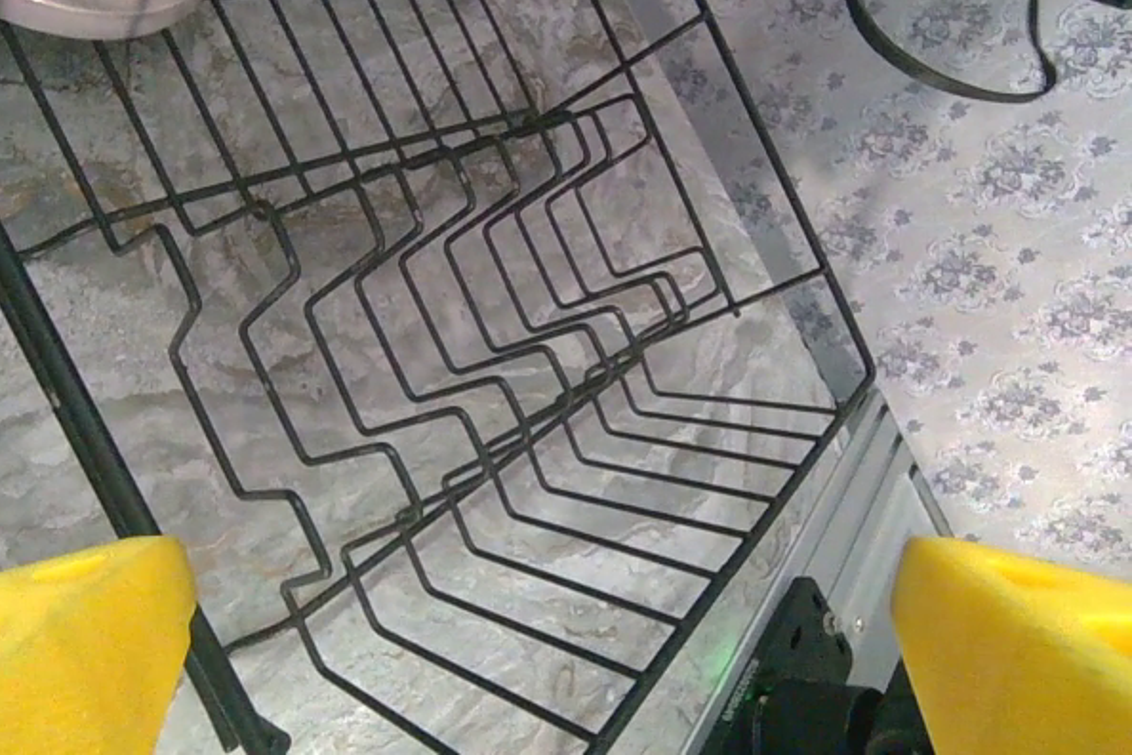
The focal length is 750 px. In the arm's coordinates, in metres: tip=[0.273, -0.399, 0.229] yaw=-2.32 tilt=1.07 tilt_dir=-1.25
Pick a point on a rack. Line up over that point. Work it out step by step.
Rack: pixel (525, 334)
Spot straight below the gripper: (118, 615)
Error right in the picture ≈ 0.164 m
Error up in the picture ≈ 0.139 m
Picture right, in the arm's axes = (cos(yaw), sin(yaw)) = (cos(-2.32), sin(-2.32)) = (-0.681, -0.732)
Picture up, in the arm's axes = (-sin(yaw), cos(yaw)) = (0.732, -0.681)
Move = error right * picture right + error up * picture up = 0.164 * (-0.681, -0.732) + 0.139 * (0.732, -0.681) = (-0.010, -0.215) m
Goal = tip + move = (0.273, -0.399) + (-0.010, -0.215) = (0.263, -0.614) m
Distance to move = sqrt((-0.010)^2 + (-0.215)^2) = 0.215 m
Lined up to begin with (within 0.02 m)? 0.215 >= 0.02, so no
